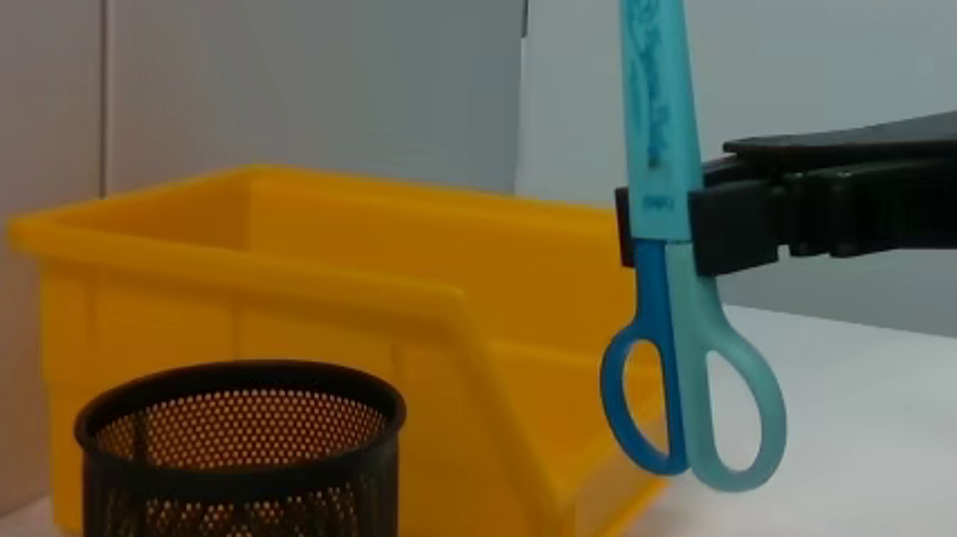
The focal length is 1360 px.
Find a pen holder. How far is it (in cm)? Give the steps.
Pixel: (239, 479)
Endpoints: (84, 496), (396, 496)
Apparent size = 396 - 84 = 312 px
Actual size ~ 7.5 cm
Distance = focal length * actual size / apparent size = 1360 * 7.5 / 312 = 32.7 cm
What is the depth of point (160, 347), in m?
0.477
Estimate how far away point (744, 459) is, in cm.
62.1
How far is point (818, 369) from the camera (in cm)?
75.3
